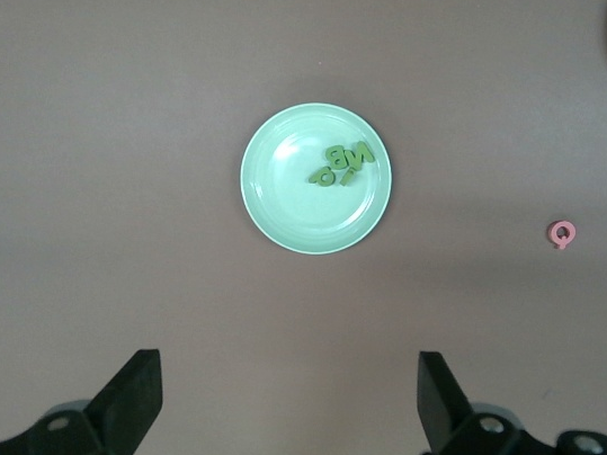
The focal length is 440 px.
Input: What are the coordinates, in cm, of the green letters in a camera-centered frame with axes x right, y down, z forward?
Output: (3.7, -6.3, 58.6)
